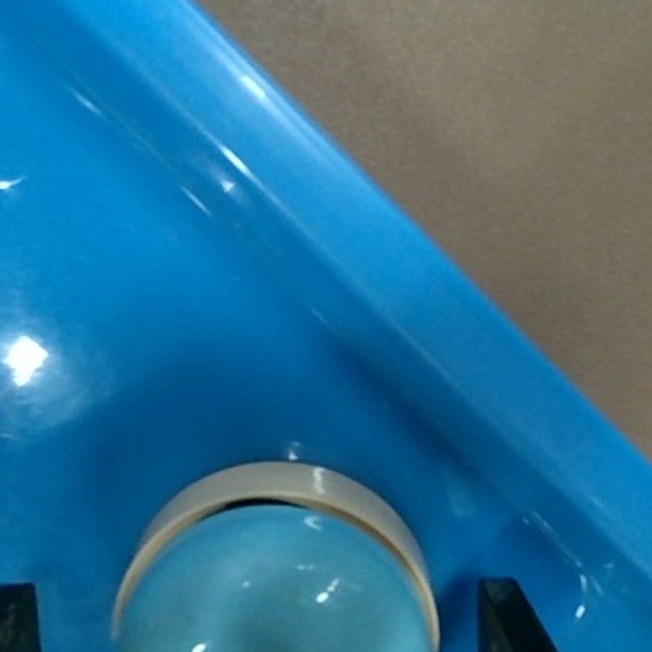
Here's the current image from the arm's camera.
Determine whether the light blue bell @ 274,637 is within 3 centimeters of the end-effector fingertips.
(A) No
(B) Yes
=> (A) No
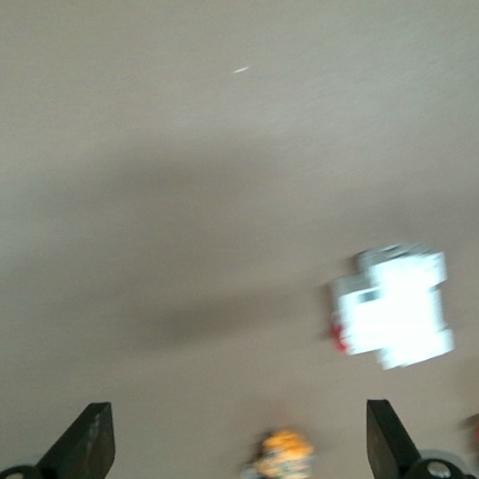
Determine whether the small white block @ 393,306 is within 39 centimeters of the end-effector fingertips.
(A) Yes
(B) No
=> (A) Yes
